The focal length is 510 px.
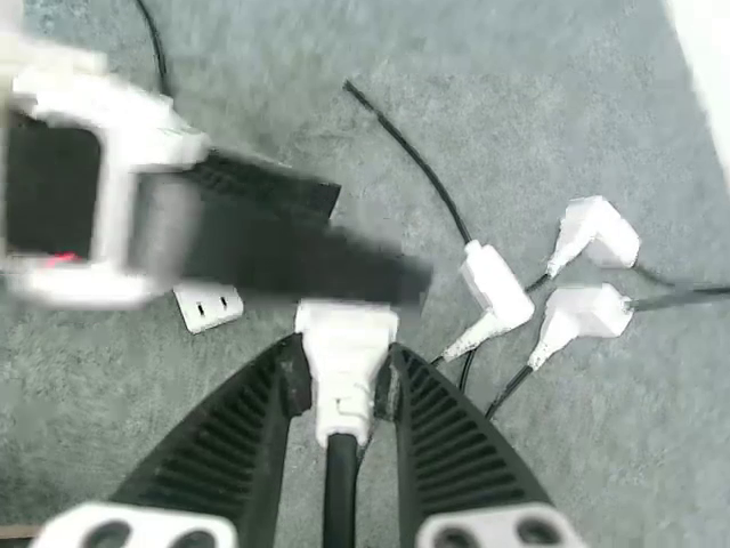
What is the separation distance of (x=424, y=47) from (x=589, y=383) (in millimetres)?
256

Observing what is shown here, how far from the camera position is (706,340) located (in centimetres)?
40.3

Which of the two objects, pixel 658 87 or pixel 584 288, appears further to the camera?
pixel 658 87

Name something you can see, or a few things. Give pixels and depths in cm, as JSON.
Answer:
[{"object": "white plug", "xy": [343, 329], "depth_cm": 12.9}, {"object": "small white outlet socket", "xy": [208, 306], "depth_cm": 27.2}]

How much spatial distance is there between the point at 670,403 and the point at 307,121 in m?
0.332

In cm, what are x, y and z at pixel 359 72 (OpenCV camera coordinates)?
(-0.9, -12.6, 32.3)

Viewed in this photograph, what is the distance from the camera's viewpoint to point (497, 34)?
1.171 feet

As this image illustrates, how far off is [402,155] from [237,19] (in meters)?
0.125

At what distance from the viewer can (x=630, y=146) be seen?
388mm

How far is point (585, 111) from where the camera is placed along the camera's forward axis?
0.377 m

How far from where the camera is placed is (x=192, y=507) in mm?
79

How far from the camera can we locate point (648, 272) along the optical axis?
38.8 cm

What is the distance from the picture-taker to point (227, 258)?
11.6cm

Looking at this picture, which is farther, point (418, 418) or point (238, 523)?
point (418, 418)

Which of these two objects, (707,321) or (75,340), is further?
(707,321)

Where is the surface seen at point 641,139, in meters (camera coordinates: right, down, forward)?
(0.202, -0.102, 0.392)

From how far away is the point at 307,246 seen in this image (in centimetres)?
12.5

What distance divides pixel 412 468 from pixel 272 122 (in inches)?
10.03
